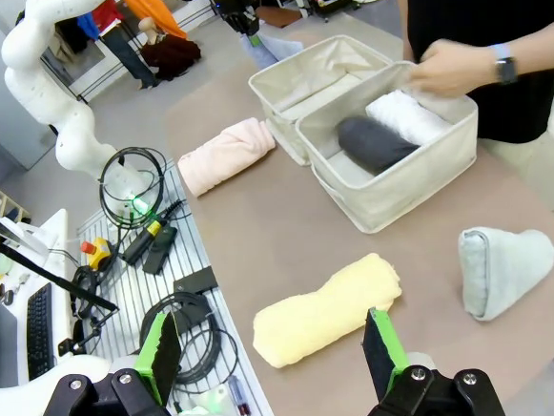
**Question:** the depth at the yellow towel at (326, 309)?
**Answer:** Depth: 0.49 m.

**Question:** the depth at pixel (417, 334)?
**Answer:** Depth: 0.48 m.

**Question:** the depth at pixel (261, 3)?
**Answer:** Depth: 3.42 m.

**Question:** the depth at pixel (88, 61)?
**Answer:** Depth: 3.67 m.

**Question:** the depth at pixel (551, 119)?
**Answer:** Depth: 1.53 m.

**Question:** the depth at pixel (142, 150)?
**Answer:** Depth: 1.01 m.

